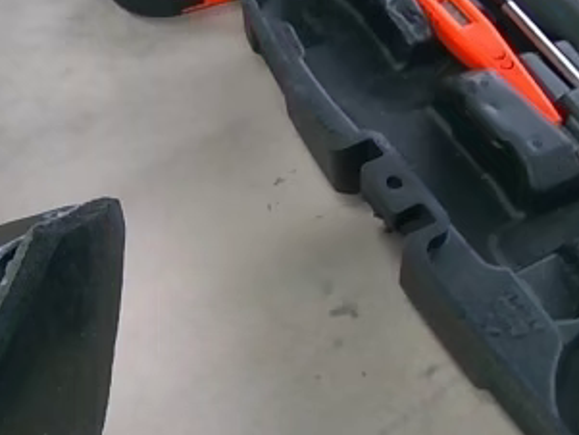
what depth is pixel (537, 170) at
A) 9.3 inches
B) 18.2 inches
A

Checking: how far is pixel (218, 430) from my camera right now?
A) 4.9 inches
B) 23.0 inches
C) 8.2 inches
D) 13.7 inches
C

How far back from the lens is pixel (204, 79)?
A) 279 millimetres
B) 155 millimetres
A

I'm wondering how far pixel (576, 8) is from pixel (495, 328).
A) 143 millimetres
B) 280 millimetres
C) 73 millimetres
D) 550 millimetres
A

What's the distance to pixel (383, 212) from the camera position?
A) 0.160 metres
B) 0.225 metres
B

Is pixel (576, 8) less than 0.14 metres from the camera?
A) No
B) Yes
A

